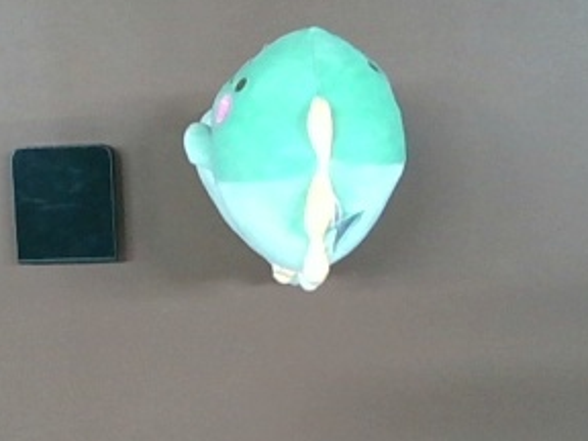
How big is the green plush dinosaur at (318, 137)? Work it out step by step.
Actual span ~ 11.2 cm
Endpoints: (231, 225), (383, 73)
Span in the image = sqrt((383 - 231)**2 + (225 - 73)**2) = 215 px
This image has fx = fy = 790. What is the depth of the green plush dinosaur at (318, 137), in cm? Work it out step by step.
Depth = focal length * actual span / span in the image = 790 * 11.2 / 215 = 41.2 cm
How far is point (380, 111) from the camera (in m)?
0.394
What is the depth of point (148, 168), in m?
0.569
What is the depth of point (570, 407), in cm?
58.2
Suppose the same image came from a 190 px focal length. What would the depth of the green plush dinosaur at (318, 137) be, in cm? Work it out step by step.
Depth = focal length * actual span / span in the image = 190 * 11.2 / 215 = 9.9 cm
